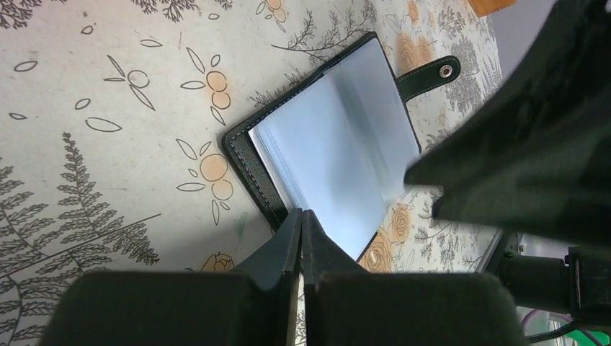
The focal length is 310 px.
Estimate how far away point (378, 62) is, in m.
0.214
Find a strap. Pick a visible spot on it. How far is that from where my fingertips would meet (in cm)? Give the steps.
Where the fingertips would meet: at (302, 215), depth ~ 14.9 cm
Strap: at (436, 73), depth ~ 23.3 cm
Ahead = object depth - fingertip depth = 23.3 - 14.9 = 8.4 cm
Right of the fingertips ~ 10.0 cm
Down from the fingertips ~ -9.6 cm
Distance = sqrt(ahead**2 + right**2 + down**2) = sqrt(8.4**2 + 10.0**2 + (-9.6)**2) = 16.2 cm
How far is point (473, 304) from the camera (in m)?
0.031
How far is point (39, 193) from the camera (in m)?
0.087
